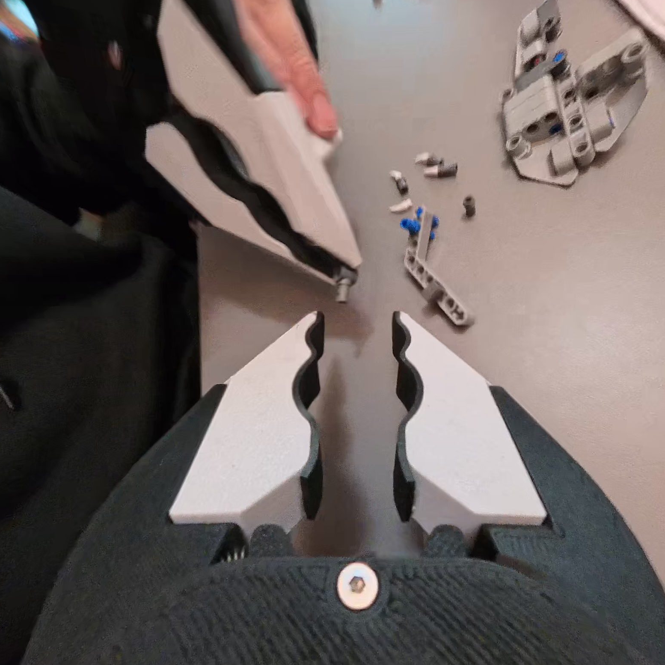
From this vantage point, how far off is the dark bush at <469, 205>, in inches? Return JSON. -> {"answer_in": 7}
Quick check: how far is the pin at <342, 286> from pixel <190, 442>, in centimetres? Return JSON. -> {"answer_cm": 9}
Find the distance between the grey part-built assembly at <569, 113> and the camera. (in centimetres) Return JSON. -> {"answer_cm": 15}
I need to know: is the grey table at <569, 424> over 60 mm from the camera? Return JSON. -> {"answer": true}
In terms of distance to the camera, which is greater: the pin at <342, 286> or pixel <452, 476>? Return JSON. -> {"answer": "pin at <342, 286>"}
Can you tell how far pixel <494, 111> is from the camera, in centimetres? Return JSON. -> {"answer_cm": 19}
